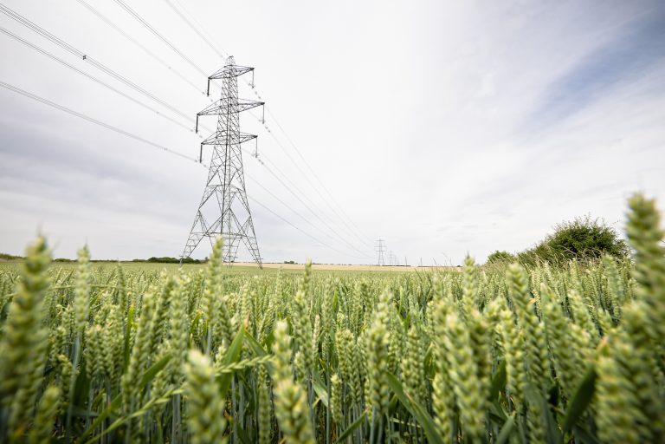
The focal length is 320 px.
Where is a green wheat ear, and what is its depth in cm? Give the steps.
Position in the image: (648, 257)
Opposite edges: (638, 194), (661, 336)
Size in pixels = sqrt((661 - 638)^2 + (336 - 194)^2) = 144 px
Real size: about 8.5 cm
Distance = focal length * real size / size in pixels = 320 * 8.5 / 144 = 18.9 cm
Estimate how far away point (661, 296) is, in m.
0.185
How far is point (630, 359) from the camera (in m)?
0.189
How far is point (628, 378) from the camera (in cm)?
19.0
